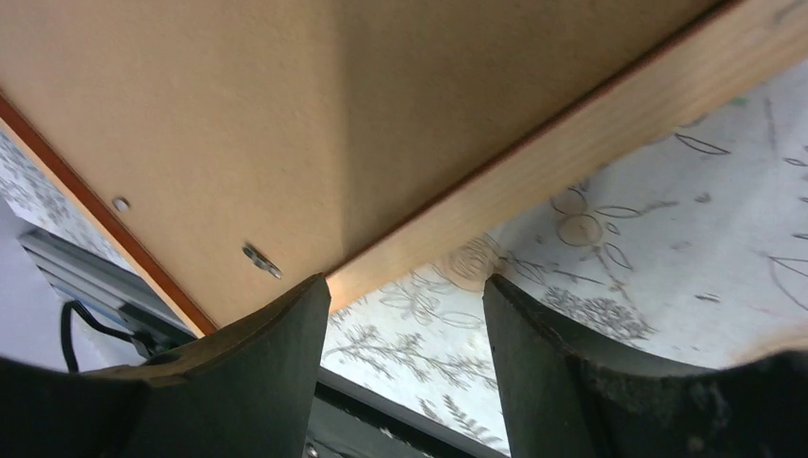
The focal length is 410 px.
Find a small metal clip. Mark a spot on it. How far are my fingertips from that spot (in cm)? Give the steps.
Where the fingertips would meet: at (405, 284), depth ≈ 14.9 cm
Small metal clip: at (262, 262), depth ≈ 20.5 cm
Ahead = object depth - fingertip depth = 20.5 - 14.9 = 5.6 cm
Right of the fingertips ≈ -7.2 cm
Down from the fingertips ≈ -0.4 cm
Distance = sqrt(ahead^2 + right^2 + down^2) = sqrt(5.6^2 + (-7.2)^2 + (-0.4)^2) = 9.1 cm
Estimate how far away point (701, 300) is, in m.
0.116
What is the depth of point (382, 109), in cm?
12.5
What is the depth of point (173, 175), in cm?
20.5
